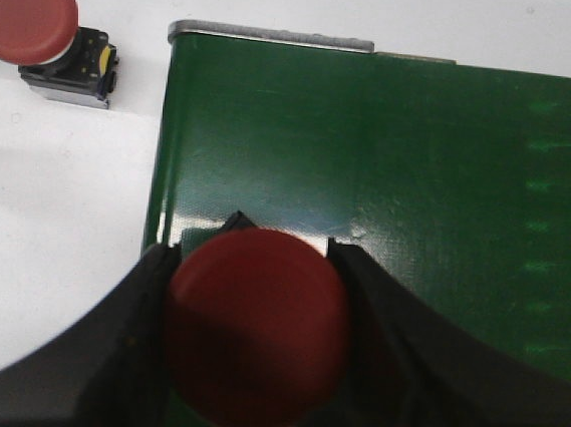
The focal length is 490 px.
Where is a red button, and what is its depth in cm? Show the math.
Pixel: (259, 322)
Endpoints: (165, 327), (347, 327)
Size in the image = 347 − 165 = 182 px
Real size ≈ 3.7 cm
Depth = focal length × real size ÷ size in the image = 490 × 3.7 ÷ 182 = 10.0 cm
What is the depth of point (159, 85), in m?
0.261
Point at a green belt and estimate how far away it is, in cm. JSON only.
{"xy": [380, 167], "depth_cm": 18.6}
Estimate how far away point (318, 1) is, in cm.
27.2
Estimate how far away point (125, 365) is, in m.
0.077
